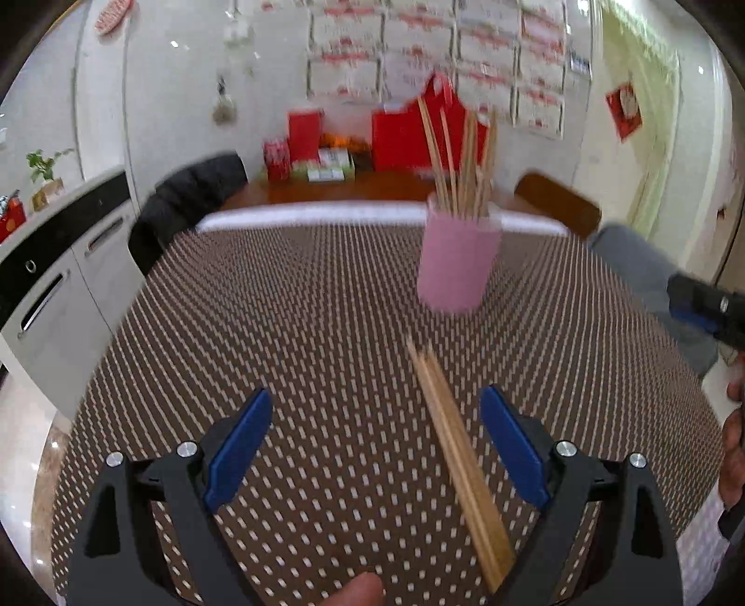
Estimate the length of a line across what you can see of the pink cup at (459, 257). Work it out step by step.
Actual size ≈ 7.5 cm
Opposite edges: (421, 251), (492, 263)
Apparent size = sqrt((492 - 421)^2 + (263 - 251)^2) = 72 px
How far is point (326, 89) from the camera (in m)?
0.776
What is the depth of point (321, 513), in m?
0.150
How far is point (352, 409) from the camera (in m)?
0.215
